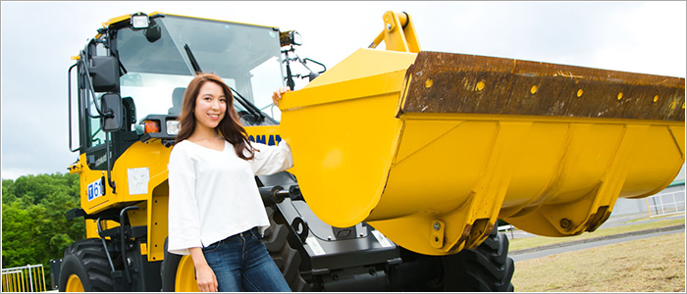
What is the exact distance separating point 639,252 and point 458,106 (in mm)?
6227

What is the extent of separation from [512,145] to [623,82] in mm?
703

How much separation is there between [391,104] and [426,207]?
0.65 meters

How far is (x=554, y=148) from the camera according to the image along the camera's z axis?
320 centimetres

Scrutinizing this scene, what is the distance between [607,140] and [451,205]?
103cm

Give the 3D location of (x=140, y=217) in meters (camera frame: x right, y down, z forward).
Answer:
(-1.90, 0.66, 5.44)

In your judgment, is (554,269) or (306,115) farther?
(554,269)

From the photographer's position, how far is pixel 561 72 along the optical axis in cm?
288

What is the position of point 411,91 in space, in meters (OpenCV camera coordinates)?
(0.30, -0.24, 2.56)

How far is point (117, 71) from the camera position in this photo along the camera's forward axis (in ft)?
15.1

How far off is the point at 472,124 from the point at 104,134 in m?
3.97

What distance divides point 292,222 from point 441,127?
1.67 metres

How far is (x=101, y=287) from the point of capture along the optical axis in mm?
5234

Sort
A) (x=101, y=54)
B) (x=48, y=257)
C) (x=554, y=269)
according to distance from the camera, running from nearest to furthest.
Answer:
1. (x=101, y=54)
2. (x=554, y=269)
3. (x=48, y=257)

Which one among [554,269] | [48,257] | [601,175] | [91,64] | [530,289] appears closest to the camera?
[601,175]

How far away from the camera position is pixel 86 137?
5.86 metres

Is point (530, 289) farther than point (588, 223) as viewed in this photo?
Yes

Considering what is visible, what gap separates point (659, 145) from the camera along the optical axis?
11.7ft

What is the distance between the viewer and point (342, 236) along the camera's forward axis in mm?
4234

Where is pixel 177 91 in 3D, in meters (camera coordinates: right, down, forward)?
(-1.46, -0.49, 5.09)

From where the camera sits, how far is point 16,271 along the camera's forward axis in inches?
671

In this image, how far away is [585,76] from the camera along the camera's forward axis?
2961mm
